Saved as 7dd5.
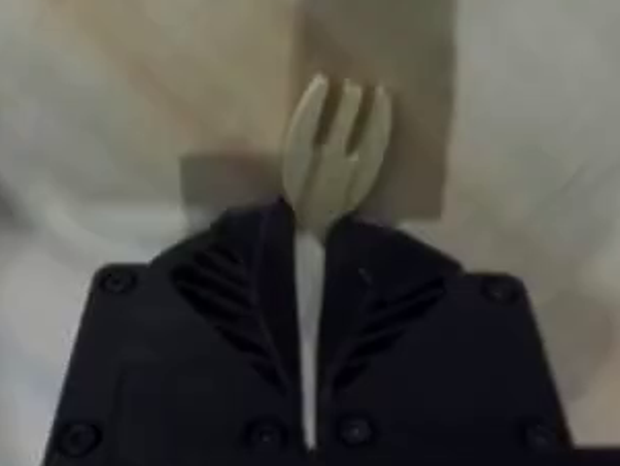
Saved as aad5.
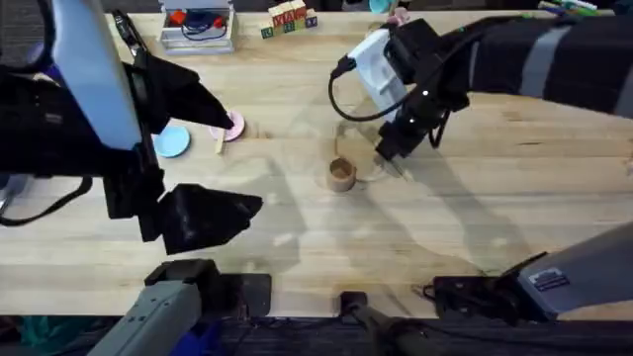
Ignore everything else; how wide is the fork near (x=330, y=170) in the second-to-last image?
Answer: 26mm
